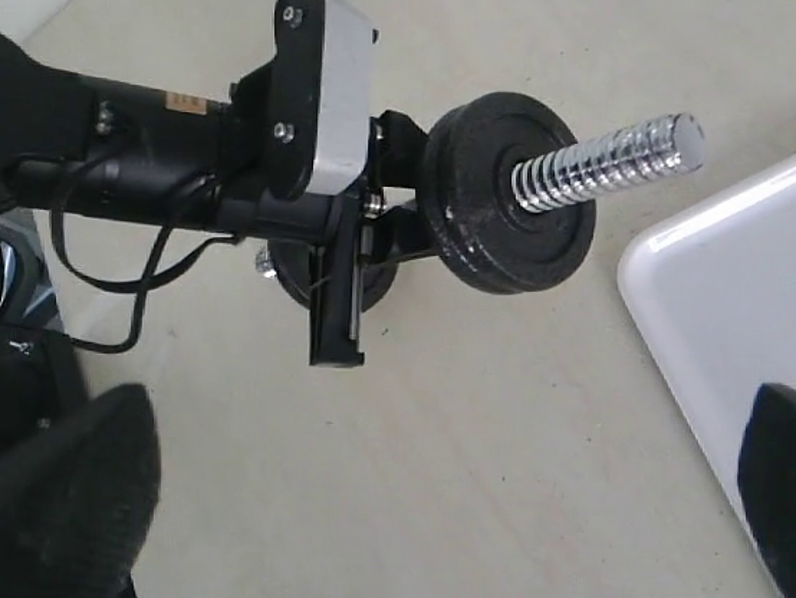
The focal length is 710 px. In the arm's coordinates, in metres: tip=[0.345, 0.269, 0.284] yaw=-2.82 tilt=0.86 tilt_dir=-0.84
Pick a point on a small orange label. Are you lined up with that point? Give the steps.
Small orange label: pixel (177, 102)
Spot straight below the gripper: (673, 518)
Error right in the image: about -0.142 m
Error up in the image: about 0.141 m
Image right, in the arm's axes = (cos(yaw), sin(yaw)) = (cos(-2.82), sin(-2.82)) = (-0.949, -0.316)
Image up, in the arm's axes = (-sin(yaw), cos(yaw)) = (0.316, -0.949)
Move = error right * image right + error up * image up = -0.142 * (-0.949, -0.316) + 0.141 * (0.316, -0.949) = (0.179, -0.089) m
Target = tip + move = (0.345, 0.269) + (0.179, -0.089) = (0.524, 0.180) m
Distance to move = sqrt(0.179^2 + (-0.089)^2) = 0.200 m
Lined up (within 0.02 m)? 0.200 >= 0.02, so no
